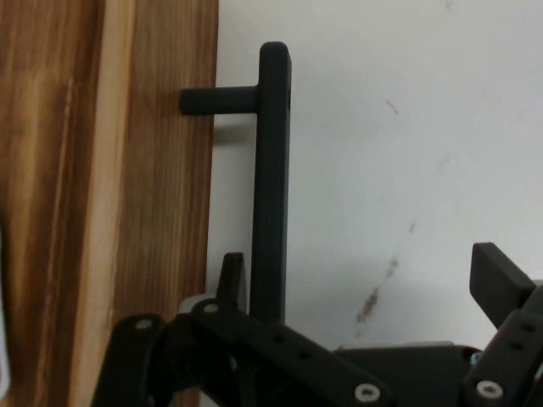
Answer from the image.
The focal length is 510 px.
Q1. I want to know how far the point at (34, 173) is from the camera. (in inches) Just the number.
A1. 7.6

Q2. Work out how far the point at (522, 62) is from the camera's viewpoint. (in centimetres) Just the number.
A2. 28.8

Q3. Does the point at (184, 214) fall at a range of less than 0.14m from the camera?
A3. no

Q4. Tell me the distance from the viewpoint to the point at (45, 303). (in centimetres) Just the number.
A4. 18.4

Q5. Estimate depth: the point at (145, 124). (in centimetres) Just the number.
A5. 22.2

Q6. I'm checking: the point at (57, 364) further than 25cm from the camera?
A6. no

